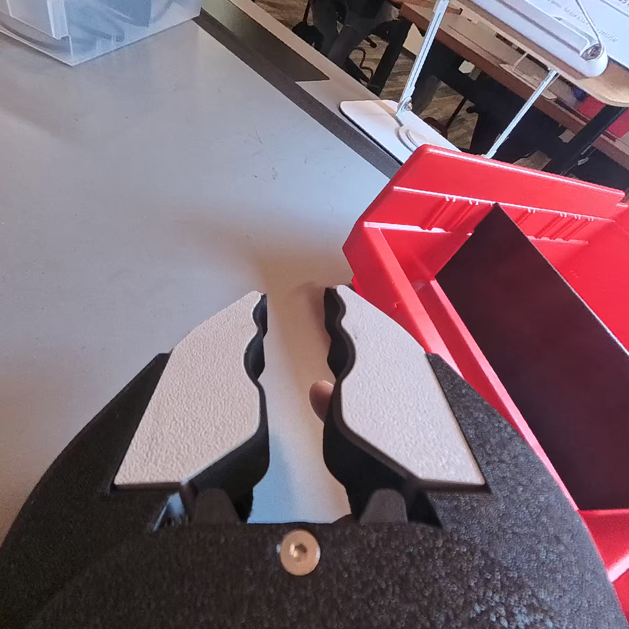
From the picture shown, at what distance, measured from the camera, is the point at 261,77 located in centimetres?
41.8

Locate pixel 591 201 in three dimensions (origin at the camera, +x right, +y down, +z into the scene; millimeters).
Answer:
(228, -93, 290)

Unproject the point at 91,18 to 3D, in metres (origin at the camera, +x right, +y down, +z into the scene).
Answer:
(-0.187, -0.246, 0.274)

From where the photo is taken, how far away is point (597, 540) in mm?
164

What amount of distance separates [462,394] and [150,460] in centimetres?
7.1

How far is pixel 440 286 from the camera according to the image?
0.287m

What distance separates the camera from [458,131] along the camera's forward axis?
3.030 m

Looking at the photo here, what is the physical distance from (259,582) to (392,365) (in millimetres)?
58

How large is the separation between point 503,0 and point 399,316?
0.345 meters

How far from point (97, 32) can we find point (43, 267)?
256 mm

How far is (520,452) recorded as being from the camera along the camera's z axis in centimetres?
7.0

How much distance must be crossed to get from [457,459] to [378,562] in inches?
1.09

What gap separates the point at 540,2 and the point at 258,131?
0.283m

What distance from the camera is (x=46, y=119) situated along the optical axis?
0.770 feet

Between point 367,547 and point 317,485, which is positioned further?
point 317,485

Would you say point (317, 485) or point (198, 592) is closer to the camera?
point (198, 592)

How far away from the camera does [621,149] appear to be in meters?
1.199

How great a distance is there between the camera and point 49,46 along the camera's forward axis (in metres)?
0.268

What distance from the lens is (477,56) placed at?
1.259 metres

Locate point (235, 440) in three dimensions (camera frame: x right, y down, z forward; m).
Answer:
(-0.017, 0.026, 0.069)
